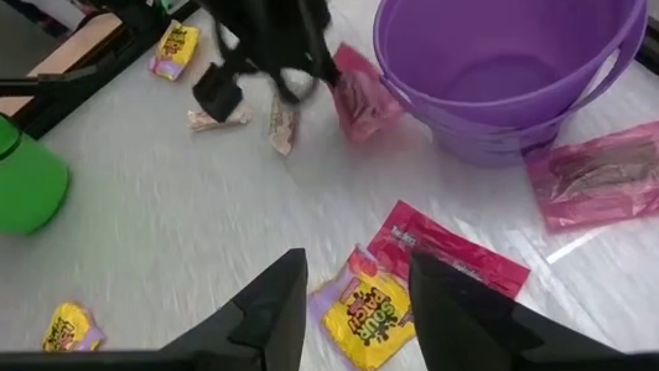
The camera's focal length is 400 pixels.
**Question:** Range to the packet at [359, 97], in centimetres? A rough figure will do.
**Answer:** 37 centimetres

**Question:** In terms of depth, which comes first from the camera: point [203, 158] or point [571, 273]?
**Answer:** point [571, 273]

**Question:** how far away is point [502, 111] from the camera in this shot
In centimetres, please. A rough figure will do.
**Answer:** 22 centimetres

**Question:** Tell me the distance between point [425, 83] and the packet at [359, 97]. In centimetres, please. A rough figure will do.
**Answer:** 6 centimetres

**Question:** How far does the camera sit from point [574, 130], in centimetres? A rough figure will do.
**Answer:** 31 centimetres

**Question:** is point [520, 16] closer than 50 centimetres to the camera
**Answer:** yep

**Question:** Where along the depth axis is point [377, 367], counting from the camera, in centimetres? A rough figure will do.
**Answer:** 29 centimetres

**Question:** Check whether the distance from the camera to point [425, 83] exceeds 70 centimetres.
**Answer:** nope

